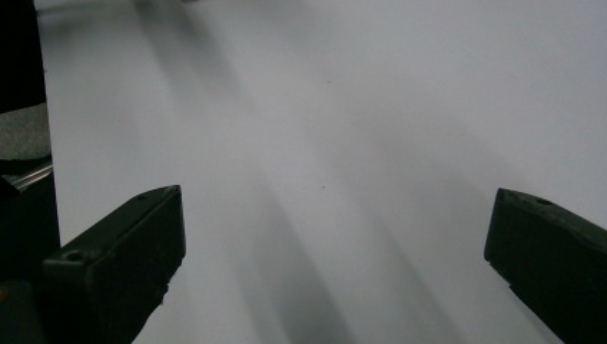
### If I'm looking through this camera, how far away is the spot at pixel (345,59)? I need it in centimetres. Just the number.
20.3

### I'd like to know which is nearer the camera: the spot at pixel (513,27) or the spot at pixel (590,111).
spot at pixel (590,111)

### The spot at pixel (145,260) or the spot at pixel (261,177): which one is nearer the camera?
spot at pixel (145,260)

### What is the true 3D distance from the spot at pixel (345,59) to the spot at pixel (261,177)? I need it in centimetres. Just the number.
9.7

